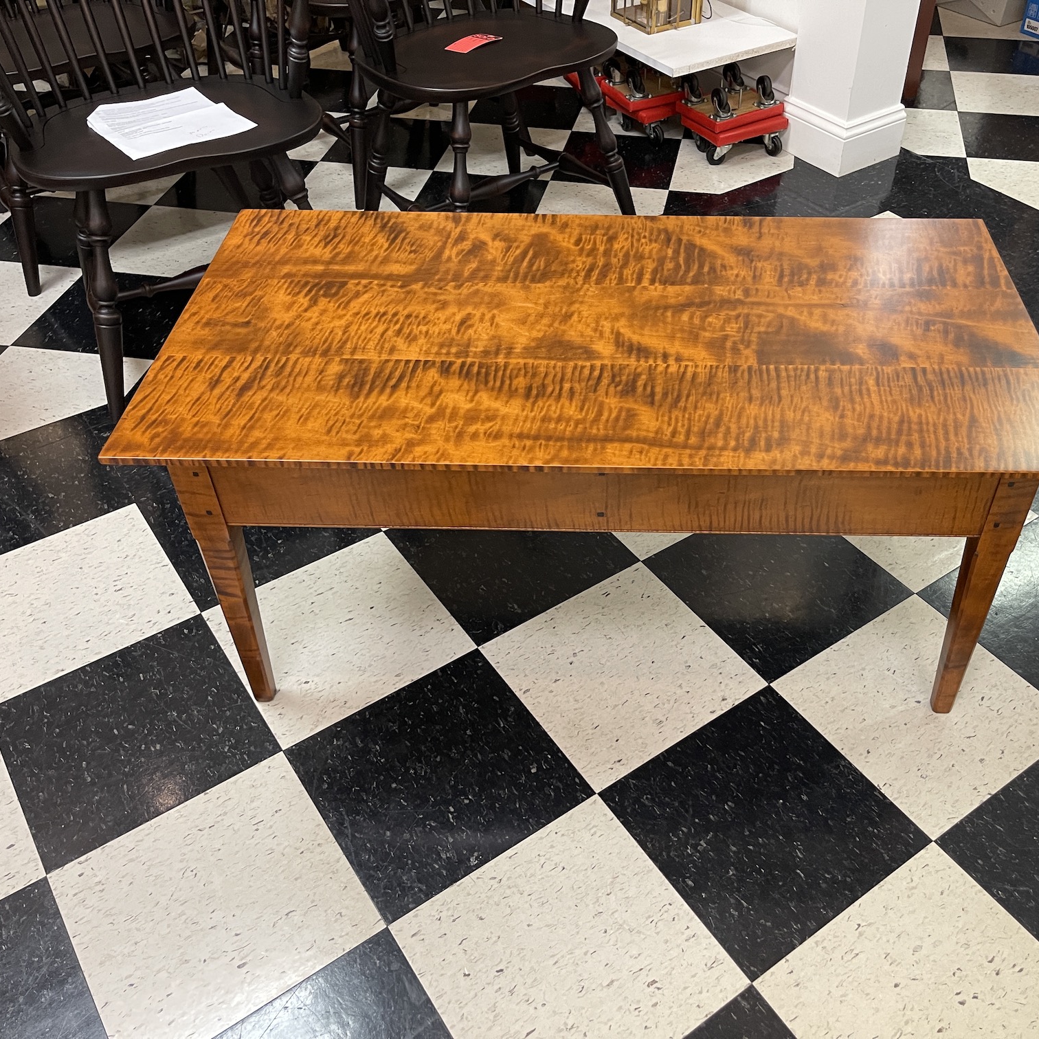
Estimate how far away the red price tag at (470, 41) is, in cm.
223.8
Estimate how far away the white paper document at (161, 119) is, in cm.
194.0
